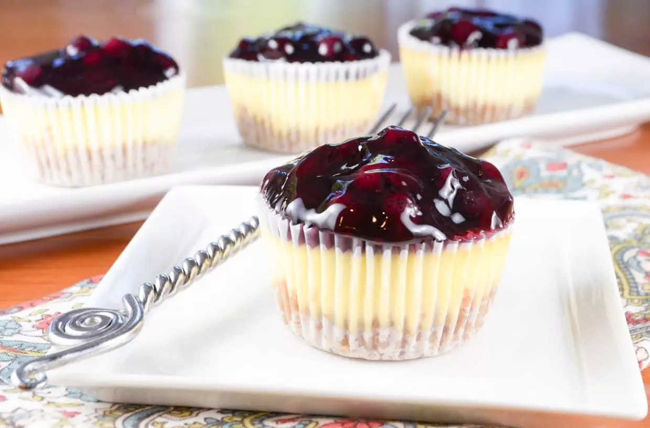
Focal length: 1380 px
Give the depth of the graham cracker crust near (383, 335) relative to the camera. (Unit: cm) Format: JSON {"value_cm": 38.8}
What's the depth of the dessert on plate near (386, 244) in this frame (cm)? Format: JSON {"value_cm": 37.4}
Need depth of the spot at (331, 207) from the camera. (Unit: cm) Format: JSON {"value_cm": 37.6}
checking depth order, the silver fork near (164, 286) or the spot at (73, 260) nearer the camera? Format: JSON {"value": "silver fork near (164, 286)"}
